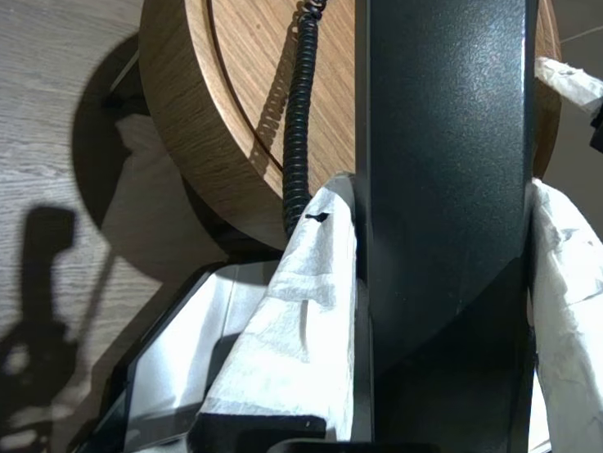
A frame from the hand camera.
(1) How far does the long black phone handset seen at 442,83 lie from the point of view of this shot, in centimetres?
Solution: I'd say 8.5 centimetres.
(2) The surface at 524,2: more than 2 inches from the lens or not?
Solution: Yep
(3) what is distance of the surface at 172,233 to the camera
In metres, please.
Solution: I'd say 0.968 metres.
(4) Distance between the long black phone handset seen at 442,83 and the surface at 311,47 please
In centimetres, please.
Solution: Around 33.7 centimetres, point to point.
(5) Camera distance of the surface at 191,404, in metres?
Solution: It's 0.701 metres away.
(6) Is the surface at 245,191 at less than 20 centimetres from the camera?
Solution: Nope
